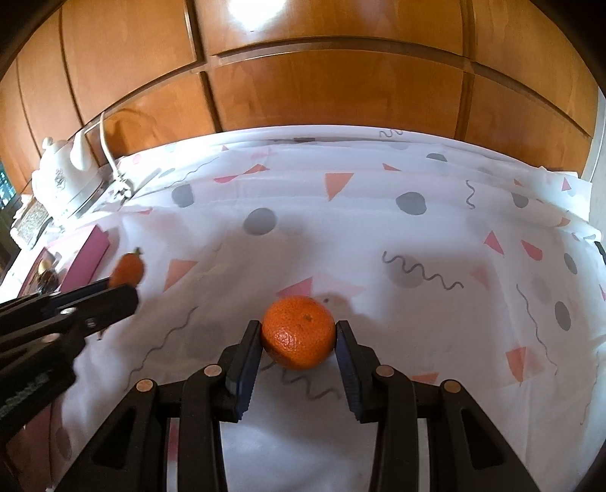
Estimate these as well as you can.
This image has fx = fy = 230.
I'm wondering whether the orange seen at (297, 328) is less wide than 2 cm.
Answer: no
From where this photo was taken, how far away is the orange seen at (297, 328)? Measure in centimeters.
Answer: 10.4
